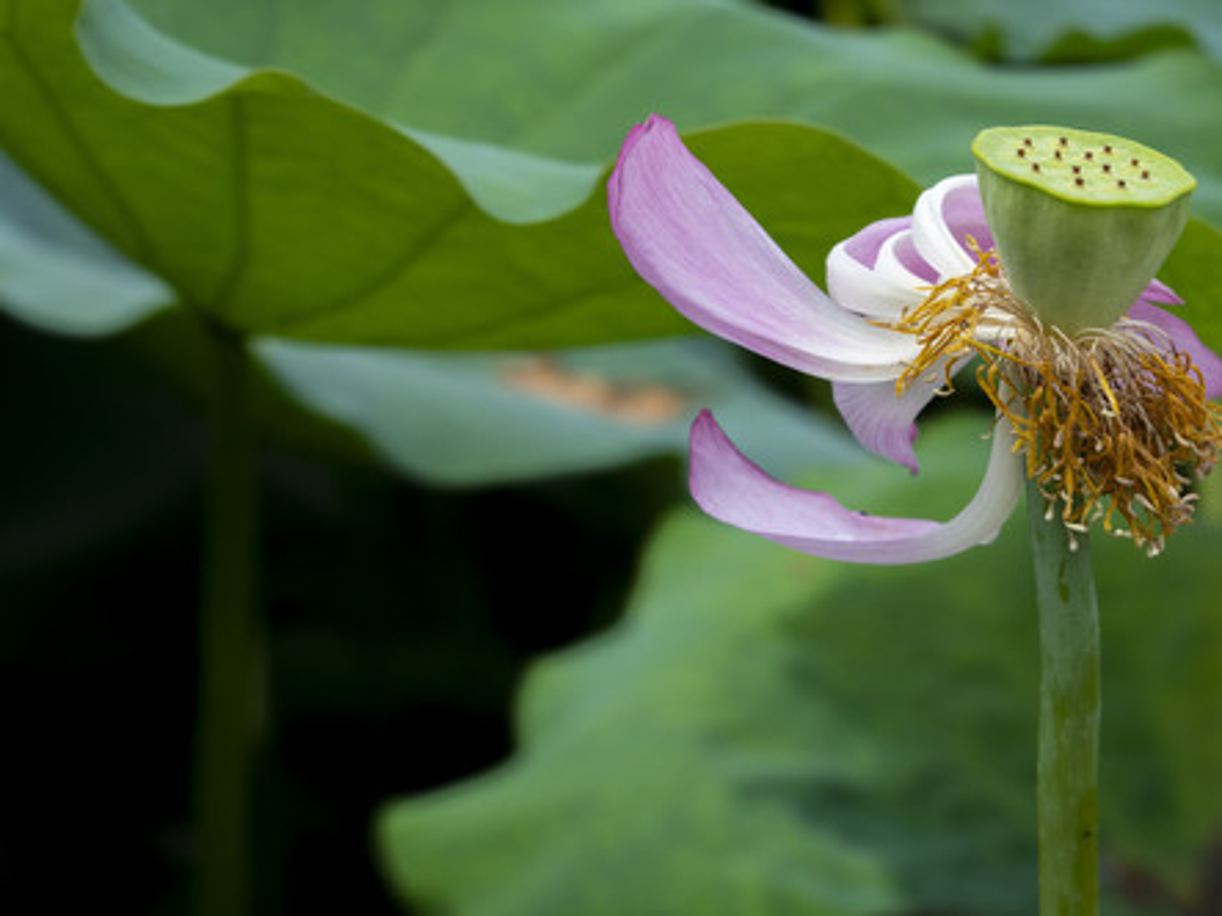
the green seed pod near [1079, 219] span across:
0.049m
camera depth of the wilting lotus flower near [936, 326]:
0.630m
the stamen cluster near [1082, 406] observed depth:
0.614m
